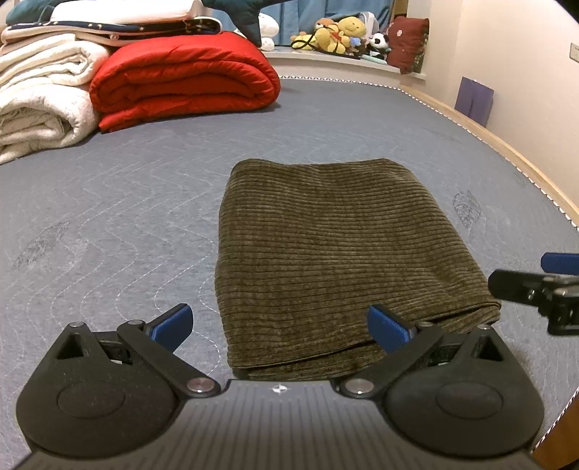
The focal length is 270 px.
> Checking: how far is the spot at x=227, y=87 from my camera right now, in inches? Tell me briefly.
About 28.2 inches from the camera.
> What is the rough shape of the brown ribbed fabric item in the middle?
It is roughly a four-sided shape with rounded corners, slanting out to the right at the bottom.
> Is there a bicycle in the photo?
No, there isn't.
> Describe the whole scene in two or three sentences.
A brown, ribbed fabric item lies on a grey quilted surface, with black gripper parts bearing blue pads in the foreground. Folded bedding in white and red is stacked at the back left. Soft toys and a dark red pillow sit on a ledge at the back right.
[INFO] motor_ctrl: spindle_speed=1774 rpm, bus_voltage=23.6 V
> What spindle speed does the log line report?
1774 rpm
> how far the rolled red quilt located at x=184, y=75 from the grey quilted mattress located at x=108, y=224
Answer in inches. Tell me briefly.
Best guess: 20.8 inches.
